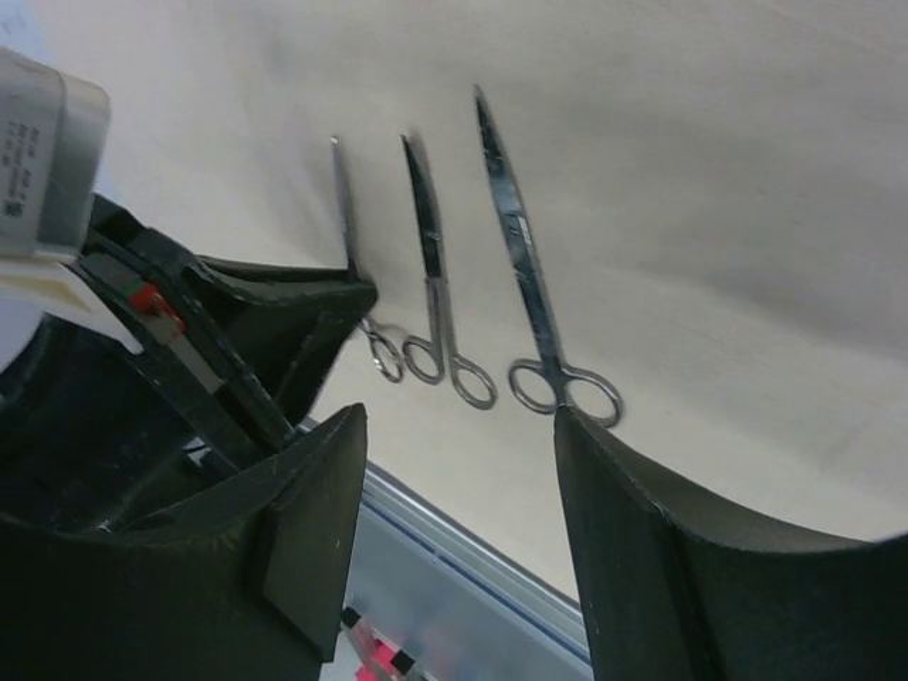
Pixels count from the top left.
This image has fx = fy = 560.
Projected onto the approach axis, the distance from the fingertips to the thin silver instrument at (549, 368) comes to 5.6 cm.
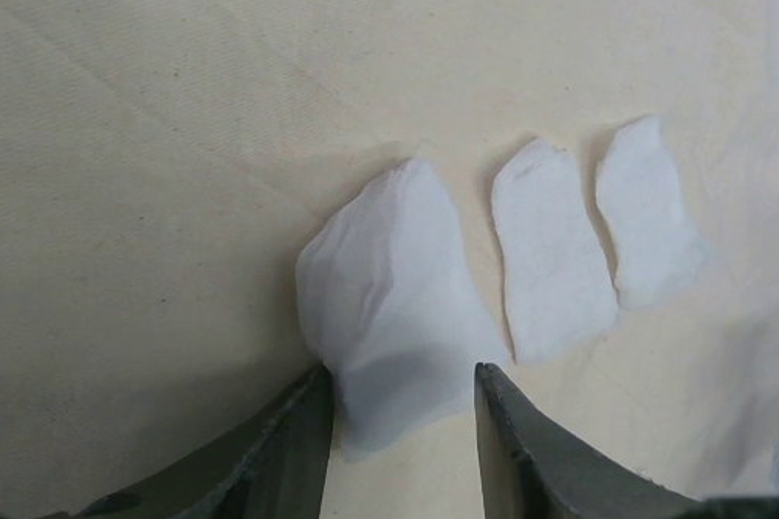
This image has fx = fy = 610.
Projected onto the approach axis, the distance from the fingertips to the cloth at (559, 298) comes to 4.9 cm.
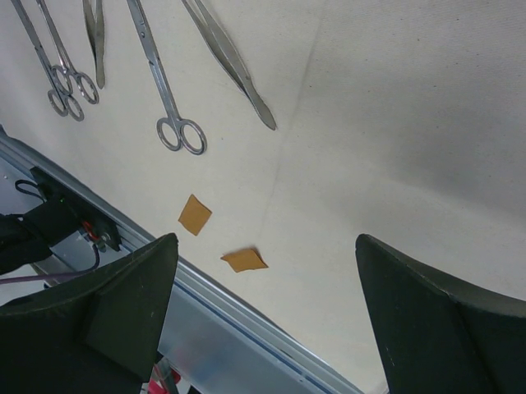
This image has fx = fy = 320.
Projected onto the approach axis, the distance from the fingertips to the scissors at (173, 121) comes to 12.5 cm.
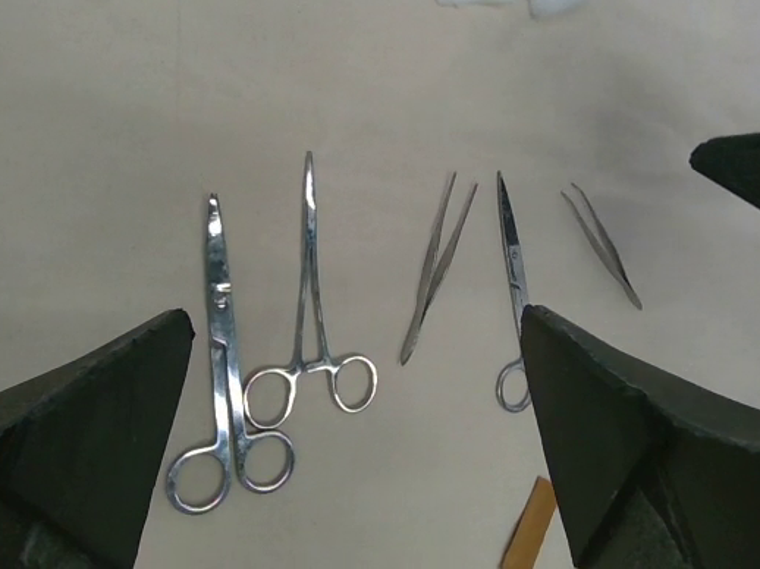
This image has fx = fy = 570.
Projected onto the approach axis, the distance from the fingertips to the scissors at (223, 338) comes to 4.7 cm.
